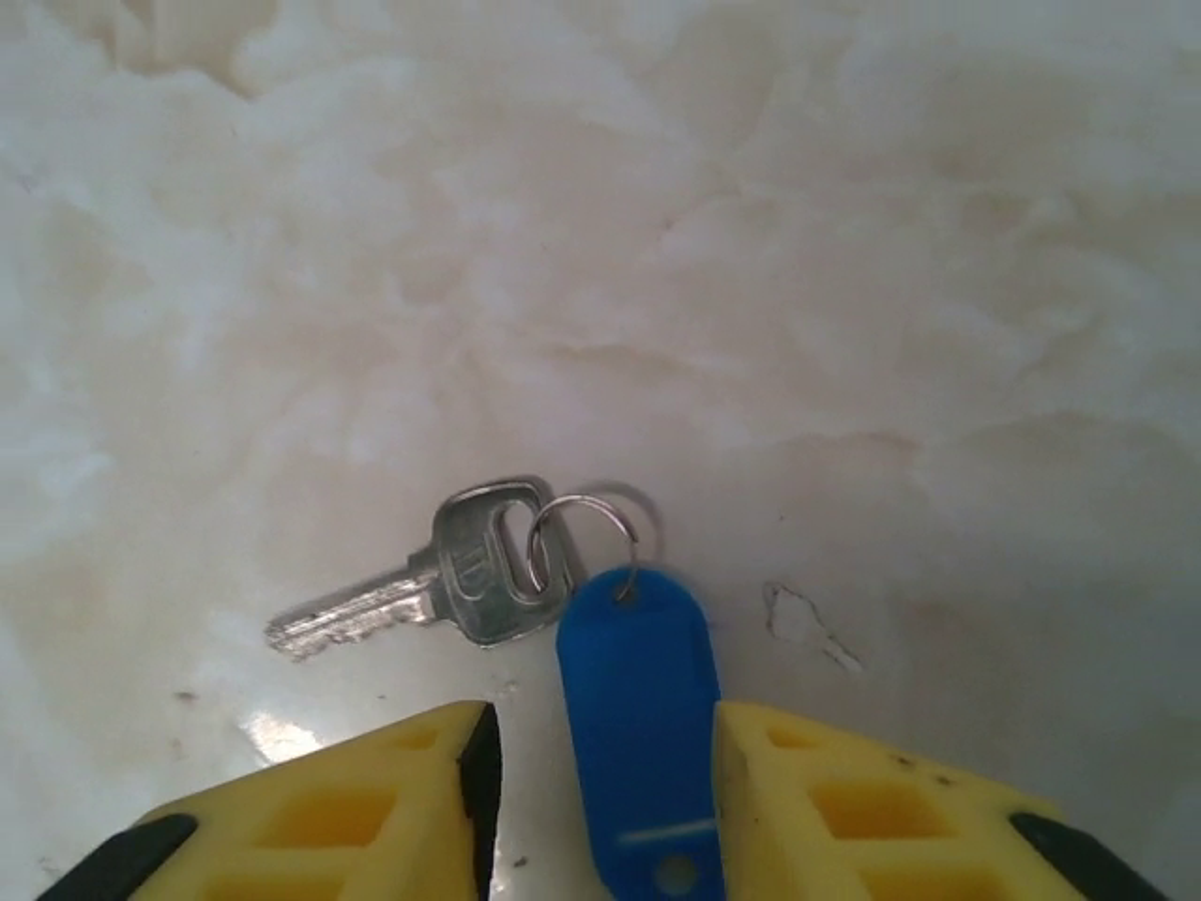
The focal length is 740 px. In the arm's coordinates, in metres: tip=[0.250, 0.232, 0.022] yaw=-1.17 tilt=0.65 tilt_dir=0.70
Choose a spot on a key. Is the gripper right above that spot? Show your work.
Key: at (479, 573)
Going straight down, the gripper lands at: (619, 724)
Offset right in the picture ≈ -0.024 m
Offset up in the picture ≈ 0.021 m
Picture right, in the arm's axes = (cos(yaw), sin(yaw)) = (cos(-1.17), sin(-1.17)) = (0.390, -0.921)
Picture up, in the arm's axes = (-sin(yaw), cos(yaw)) = (0.921, 0.390)
Move = offset right × picture right + offset up × picture up = -0.024 × (0.390, -0.921) + 0.021 × (0.921, 0.390) = (0.010, 0.030) m
Target = tip + move = (0.250, 0.232) + (0.010, 0.030) = (0.260, 0.262) m
Length of the move = √(0.010² + 0.030²) = 0.032 m
Lined up (within 0.02 m)? 0.032 ≥ 0.02, so no
